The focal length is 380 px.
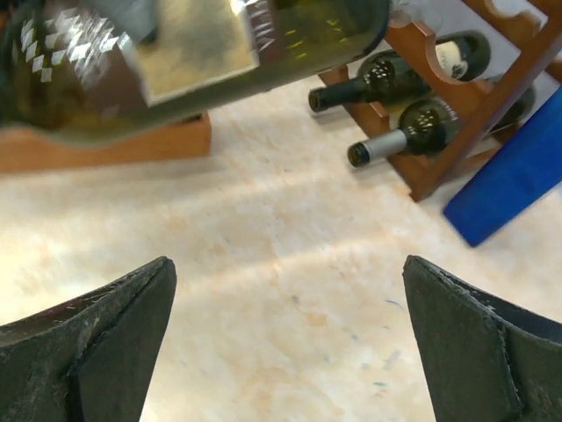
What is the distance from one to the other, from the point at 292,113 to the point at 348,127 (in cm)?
7.6

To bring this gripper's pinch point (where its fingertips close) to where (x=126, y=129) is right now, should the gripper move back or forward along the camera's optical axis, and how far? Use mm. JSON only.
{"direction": "forward", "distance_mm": 55}

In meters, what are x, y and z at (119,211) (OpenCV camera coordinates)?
(-0.152, 0.000, 0.366)

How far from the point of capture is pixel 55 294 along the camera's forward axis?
312mm

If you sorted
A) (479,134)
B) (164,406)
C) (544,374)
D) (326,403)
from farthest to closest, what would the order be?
(479,134) → (326,403) → (164,406) → (544,374)

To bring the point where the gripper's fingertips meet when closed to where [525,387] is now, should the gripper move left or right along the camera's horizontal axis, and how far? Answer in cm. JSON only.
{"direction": "right", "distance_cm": 4.3}

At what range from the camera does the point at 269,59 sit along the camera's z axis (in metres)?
0.203

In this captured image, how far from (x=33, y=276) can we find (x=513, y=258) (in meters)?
0.497

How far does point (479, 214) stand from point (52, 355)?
426 millimetres

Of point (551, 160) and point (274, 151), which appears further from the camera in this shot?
point (274, 151)

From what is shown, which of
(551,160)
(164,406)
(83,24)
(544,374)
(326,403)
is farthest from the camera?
(551,160)

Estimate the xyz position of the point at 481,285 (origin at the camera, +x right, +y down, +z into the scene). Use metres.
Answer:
(0.223, 0.082, 0.408)

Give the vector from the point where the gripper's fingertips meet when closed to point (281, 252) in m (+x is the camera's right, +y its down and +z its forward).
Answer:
(-0.003, 0.020, 0.228)

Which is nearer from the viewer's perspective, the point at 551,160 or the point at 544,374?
the point at 544,374

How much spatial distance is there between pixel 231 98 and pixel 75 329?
15.6cm

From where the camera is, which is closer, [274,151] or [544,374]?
[544,374]

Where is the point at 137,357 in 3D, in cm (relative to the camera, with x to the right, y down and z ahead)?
(-4.2, 4.3, 11.4)

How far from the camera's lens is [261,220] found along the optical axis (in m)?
0.394

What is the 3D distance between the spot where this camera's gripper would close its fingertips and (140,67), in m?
0.121

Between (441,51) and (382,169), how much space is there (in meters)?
0.191

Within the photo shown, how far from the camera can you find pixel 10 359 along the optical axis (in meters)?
0.065

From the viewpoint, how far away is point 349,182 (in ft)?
1.473

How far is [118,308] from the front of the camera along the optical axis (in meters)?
0.103

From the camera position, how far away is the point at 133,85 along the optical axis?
7.46 inches

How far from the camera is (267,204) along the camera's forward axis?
0.406 meters

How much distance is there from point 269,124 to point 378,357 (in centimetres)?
29.5

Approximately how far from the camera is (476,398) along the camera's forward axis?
89 mm
